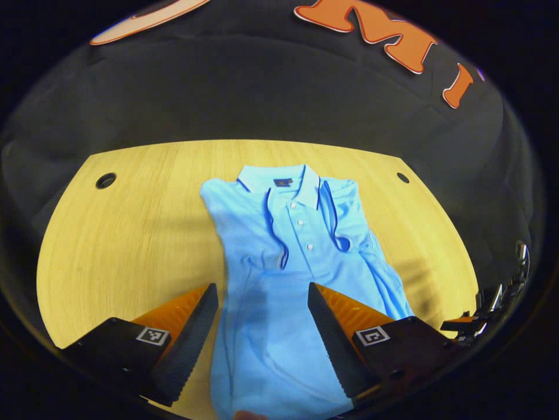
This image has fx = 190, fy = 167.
(1) So which is further, the light blue polo shirt near (292, 256) or the surface at (381, 118)?
Solution: the surface at (381, 118)
(2) So which is further, the surface at (139, 118) or the wooden table near (136, 245)?
Solution: the surface at (139, 118)
(3) So which is further, the surface at (370, 245) or the surface at (424, 210)?
Solution: the surface at (424, 210)
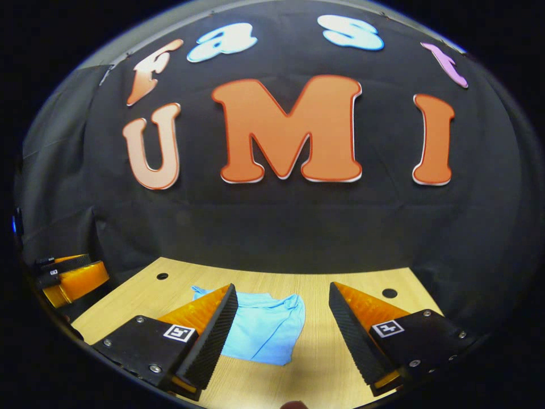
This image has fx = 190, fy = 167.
(4) So which is further, the surface at (147, 199) or the surface at (256, 131)?
Solution: the surface at (147, 199)
(5) So which is further, the surface at (203, 269) or the shirt near (268, 329)?
Solution: the surface at (203, 269)
(6) So which is further, the surface at (175, 270) or the surface at (211, 157)?
Solution: the surface at (175, 270)
